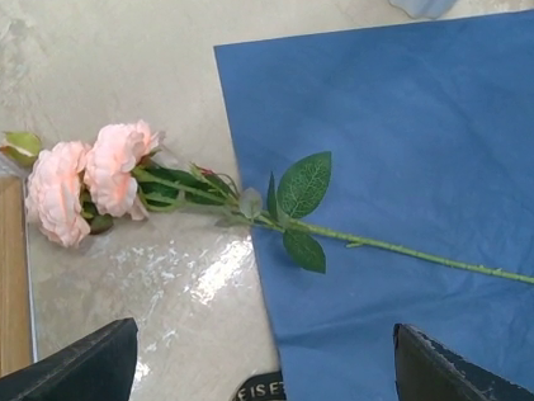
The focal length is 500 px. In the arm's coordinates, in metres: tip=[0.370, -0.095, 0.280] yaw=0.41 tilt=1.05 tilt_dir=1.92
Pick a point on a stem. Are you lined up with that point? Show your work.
Stem: pixel (354, 240)
Going straight down, the gripper lands at: (241, 345)
Offset right in the image ≈ 0.096 m
Offset up in the image ≈ 0.090 m
Image right, in the arm's axes = (cos(yaw), sin(yaw)) = (cos(0.41), sin(0.41)) = (0.917, 0.399)
Image up, in the arm's axes = (-sin(yaw), cos(yaw)) = (-0.399, 0.917)
Move = offset right × image right + offset up × image up = 0.096 × (0.917, 0.399) + 0.090 × (-0.399, 0.917) = (0.052, 0.121) m
New position = tip + move = (0.370, -0.095) + (0.052, 0.121) = (0.422, 0.026) m
Length of the move = √(0.052² + 0.121²) = 0.132 m
Lined up (within 0.02 m)? 0.132 ≥ 0.02, so no
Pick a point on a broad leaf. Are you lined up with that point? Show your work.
Broad leaf: pixel (303, 184)
Going straight down, the gripper lands at: (241, 345)
Offset right in the image ≈ 0.039 m
Offset up in the image ≈ 0.110 m
Image right, in the arm's axes = (cos(yaw), sin(yaw)) = (cos(0.41), sin(0.41)) = (0.917, 0.399)
Image up, in the arm's axes = (-sin(yaw), cos(yaw)) = (-0.399, 0.917)
Move = offset right × image right + offset up × image up = 0.039 × (0.917, 0.399) + 0.110 × (-0.399, 0.917) = (-0.008, 0.116) m
New position = tip + move = (0.370, -0.095) + (-0.008, 0.116) = (0.362, 0.021) m
Length of the move = √((-0.008)² + 0.116²) = 0.116 m
Lined up (within 0.02 m)? 0.116 ≥ 0.02, so no
